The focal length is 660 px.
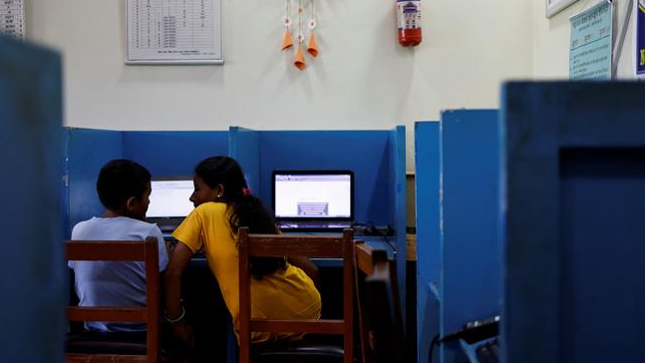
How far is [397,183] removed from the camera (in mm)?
2831

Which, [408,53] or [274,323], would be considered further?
[408,53]

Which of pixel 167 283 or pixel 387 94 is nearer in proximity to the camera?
pixel 167 283

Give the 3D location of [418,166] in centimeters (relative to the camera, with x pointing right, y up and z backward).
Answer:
(31, 5, -211)

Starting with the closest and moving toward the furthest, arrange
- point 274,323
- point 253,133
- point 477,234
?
point 477,234
point 274,323
point 253,133

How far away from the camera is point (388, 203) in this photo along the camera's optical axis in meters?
3.38

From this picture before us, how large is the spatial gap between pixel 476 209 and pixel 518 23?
7.99 ft

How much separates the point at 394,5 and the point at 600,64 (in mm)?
1337

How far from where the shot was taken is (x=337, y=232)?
317cm

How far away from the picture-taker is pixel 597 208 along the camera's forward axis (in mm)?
848

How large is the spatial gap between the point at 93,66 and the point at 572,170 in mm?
3377

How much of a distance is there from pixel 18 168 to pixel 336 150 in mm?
2756

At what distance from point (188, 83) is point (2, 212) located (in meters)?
3.15

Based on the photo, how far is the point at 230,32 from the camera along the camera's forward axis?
3.68 m

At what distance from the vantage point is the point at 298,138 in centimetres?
337

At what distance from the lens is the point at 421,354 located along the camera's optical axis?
7.12 ft

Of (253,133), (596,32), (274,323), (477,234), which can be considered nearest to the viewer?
(477,234)

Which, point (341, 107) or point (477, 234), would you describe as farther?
point (341, 107)

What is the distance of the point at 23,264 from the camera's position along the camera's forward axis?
665 mm

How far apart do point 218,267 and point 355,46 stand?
1.87 metres

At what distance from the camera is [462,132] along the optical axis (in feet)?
4.86

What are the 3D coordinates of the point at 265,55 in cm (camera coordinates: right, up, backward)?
(-31, 70, -367)

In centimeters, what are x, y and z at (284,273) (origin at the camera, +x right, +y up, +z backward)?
(-12, -30, -214)
